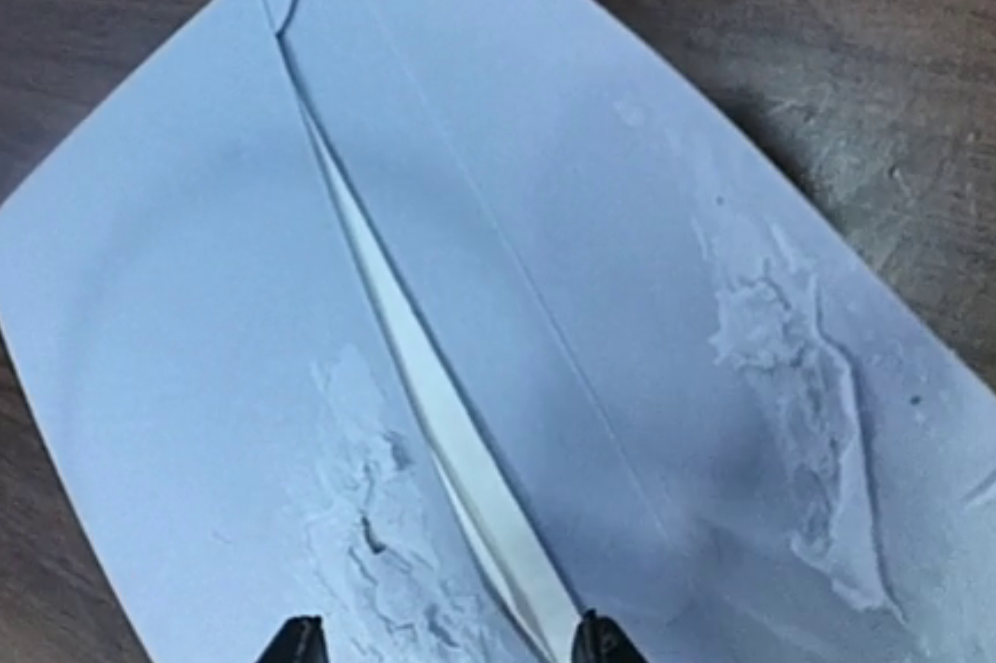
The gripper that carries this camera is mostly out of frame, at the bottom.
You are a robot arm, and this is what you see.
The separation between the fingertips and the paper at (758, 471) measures 1.9 inches.
